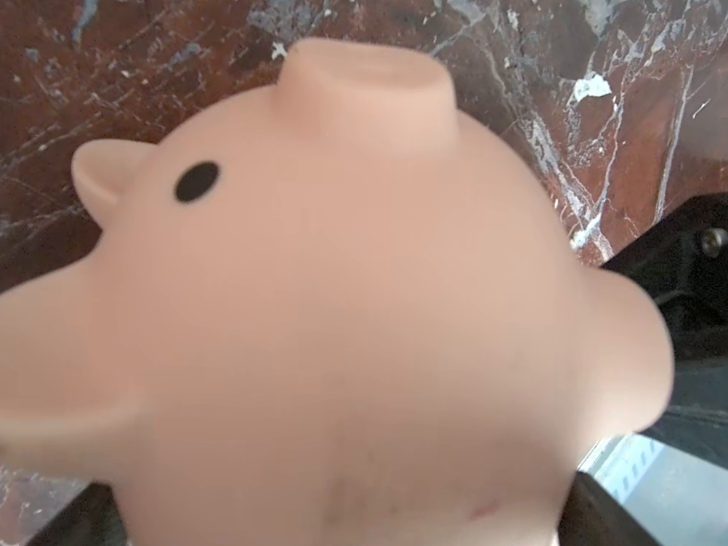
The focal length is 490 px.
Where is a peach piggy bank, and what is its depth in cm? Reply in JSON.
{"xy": [337, 362], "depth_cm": 6.3}
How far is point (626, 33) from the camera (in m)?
0.224
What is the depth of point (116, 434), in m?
0.065
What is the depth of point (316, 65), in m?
0.073
